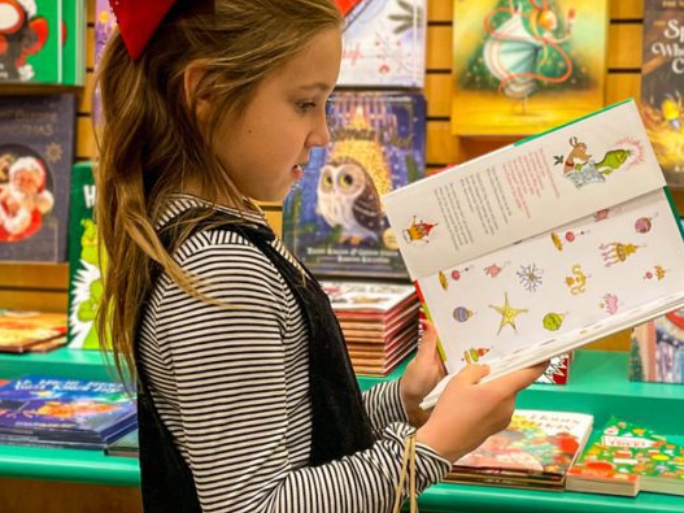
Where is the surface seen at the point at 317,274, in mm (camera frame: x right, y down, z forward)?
(-53, 39, 2648)

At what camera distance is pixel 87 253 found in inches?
109

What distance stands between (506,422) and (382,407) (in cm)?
30

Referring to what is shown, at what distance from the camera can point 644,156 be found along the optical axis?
1.62 metres

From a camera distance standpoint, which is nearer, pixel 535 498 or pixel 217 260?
pixel 217 260

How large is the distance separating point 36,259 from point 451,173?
151 cm

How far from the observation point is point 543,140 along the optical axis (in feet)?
5.31

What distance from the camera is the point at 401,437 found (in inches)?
57.5

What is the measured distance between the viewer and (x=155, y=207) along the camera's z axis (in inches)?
57.6

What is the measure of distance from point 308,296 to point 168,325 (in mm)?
184

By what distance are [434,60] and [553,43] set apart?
0.95 feet

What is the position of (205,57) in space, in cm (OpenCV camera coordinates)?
(-16, -23, 143)

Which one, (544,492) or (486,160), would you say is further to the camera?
(544,492)

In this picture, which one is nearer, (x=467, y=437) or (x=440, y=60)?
(x=467, y=437)

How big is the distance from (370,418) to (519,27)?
1069 millimetres

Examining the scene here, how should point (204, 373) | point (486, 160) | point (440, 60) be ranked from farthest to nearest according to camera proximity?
point (440, 60)
point (486, 160)
point (204, 373)

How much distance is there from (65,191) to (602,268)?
1596mm

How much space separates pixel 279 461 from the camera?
1.35m

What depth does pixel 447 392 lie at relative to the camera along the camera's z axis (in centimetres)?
148

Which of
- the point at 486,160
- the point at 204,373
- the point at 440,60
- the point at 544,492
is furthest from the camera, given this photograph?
the point at 440,60

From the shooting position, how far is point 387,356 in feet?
7.68

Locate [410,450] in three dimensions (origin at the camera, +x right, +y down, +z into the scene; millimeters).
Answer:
(80, 224, 1411)

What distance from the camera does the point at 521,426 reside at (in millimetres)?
2180
